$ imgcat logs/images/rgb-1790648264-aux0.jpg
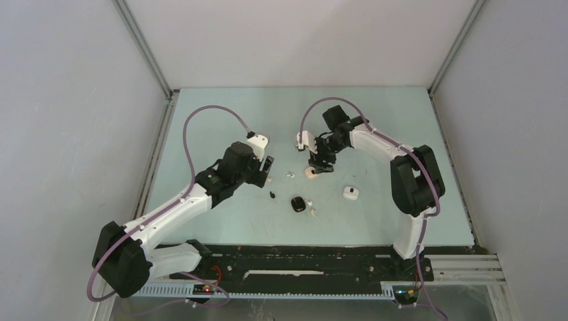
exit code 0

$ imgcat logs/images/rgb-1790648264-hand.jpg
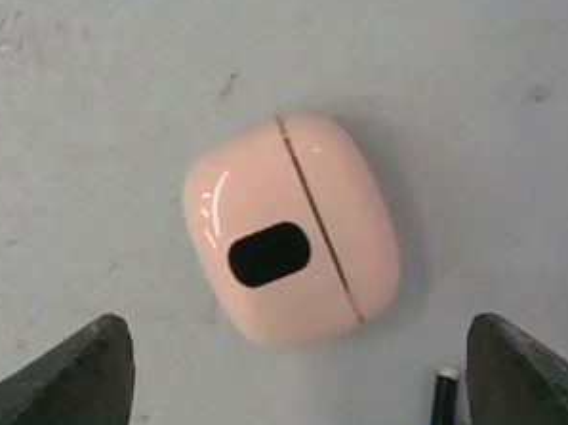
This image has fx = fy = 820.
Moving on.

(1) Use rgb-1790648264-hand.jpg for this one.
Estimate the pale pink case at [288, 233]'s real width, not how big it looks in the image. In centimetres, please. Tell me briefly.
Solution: Roughly 4 centimeters.
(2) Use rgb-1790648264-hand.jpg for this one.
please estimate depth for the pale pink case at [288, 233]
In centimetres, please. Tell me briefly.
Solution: Its depth is about 18 centimeters.
